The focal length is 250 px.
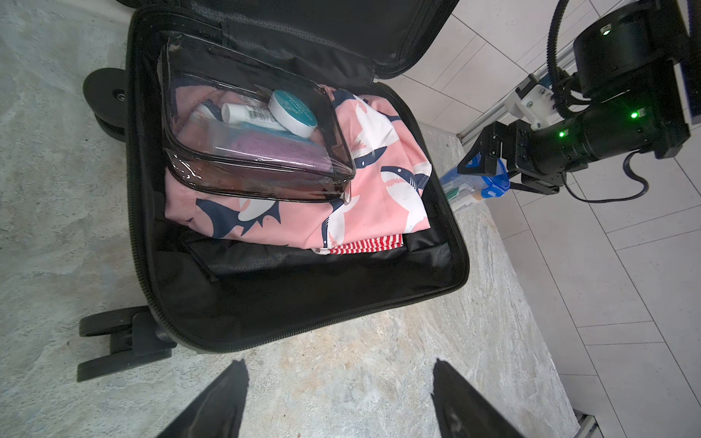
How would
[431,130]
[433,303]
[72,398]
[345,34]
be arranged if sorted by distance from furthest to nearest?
[431,130], [433,303], [345,34], [72,398]

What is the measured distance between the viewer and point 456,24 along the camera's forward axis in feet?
1.541

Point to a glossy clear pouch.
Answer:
(257, 152)

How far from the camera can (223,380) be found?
7.8 centimetres

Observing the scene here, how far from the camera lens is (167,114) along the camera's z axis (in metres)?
0.198

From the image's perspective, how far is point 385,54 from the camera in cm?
38.8

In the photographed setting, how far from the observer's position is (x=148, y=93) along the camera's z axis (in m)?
0.209

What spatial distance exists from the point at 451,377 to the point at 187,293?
0.180 meters

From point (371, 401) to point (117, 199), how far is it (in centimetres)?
36.1

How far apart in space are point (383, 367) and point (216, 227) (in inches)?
10.71

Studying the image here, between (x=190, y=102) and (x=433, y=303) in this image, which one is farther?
(x=433, y=303)

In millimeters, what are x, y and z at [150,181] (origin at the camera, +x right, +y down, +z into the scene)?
(-138, -34, 178)

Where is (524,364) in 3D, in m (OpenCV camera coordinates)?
(0.375, 0.253, 0.496)

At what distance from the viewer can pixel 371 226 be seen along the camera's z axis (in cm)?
29.9

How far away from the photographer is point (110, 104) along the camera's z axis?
0.245 m

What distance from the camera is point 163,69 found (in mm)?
224

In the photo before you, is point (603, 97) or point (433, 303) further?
point (433, 303)

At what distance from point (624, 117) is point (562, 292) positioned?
18.84 inches
